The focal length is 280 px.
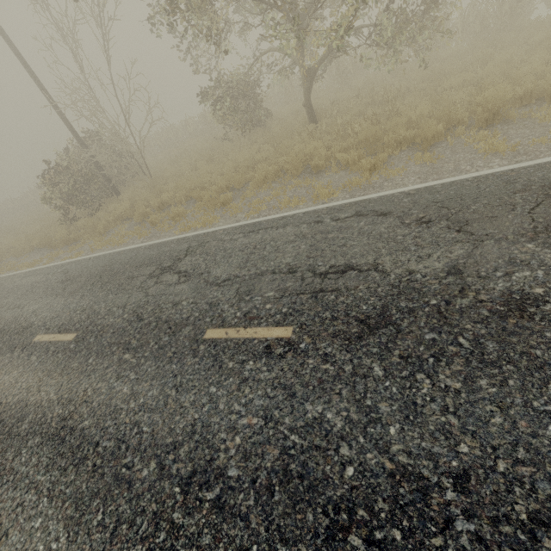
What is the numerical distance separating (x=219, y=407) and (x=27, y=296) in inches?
360

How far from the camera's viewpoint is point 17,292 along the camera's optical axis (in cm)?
956

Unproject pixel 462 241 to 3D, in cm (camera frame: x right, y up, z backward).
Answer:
(269, 49, -396)

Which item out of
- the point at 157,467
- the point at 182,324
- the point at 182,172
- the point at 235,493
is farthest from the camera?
the point at 182,172

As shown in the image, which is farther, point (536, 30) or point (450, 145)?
point (536, 30)

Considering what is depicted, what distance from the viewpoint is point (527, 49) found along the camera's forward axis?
914cm

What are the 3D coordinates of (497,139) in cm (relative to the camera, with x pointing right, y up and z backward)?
(487, 300, -605)

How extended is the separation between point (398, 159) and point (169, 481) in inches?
313

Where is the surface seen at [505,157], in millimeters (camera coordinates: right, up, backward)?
(4591, 2343, -5492)

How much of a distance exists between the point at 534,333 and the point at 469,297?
675mm

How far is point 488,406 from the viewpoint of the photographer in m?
2.44

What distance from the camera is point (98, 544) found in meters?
2.81

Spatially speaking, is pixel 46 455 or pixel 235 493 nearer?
pixel 235 493

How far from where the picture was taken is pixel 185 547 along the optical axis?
252 centimetres

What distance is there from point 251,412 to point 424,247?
11.0ft

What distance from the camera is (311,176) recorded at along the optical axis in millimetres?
8336

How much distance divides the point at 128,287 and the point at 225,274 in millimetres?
2838

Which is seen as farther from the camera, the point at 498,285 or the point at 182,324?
the point at 182,324

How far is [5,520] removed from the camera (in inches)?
134

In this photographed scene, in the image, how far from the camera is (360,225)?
5219mm

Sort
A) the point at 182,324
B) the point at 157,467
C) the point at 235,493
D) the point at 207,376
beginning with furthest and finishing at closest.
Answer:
the point at 182,324, the point at 207,376, the point at 157,467, the point at 235,493

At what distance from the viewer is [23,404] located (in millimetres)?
4855
